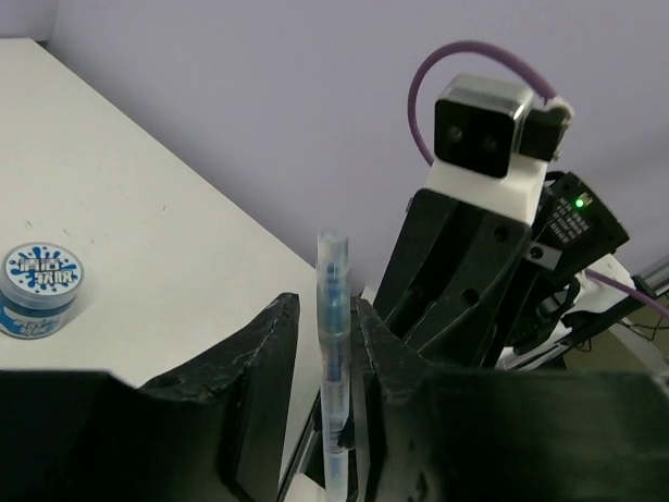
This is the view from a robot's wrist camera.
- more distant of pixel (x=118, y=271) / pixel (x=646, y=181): pixel (x=646, y=181)
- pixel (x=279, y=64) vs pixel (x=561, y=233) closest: pixel (x=561, y=233)
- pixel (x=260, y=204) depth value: 0.779 m
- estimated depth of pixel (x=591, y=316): 0.502 m
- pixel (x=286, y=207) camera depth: 0.769 m
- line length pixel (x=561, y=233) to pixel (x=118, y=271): 0.474 m
